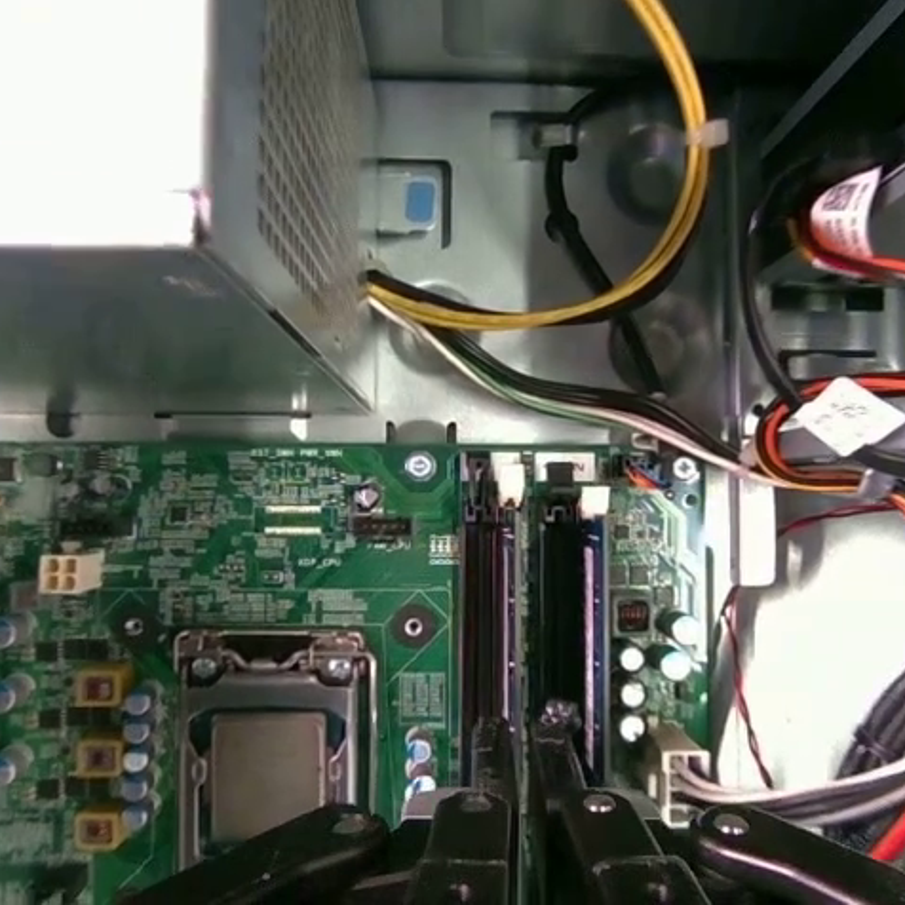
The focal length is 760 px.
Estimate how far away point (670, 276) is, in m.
0.166
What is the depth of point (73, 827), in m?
0.199
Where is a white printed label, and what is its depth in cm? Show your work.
Pixel: (847, 419)
Edges: (820, 394), (878, 439)
Size in the image = sqrt((878 - 820)^2 + (439 - 394)^2) = 73 px
True size: about 1.3 cm
Distance from the camera = focal length * true size / size in the image = 760 * 1.3 / 73 = 13.5 cm
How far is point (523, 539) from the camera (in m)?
0.201
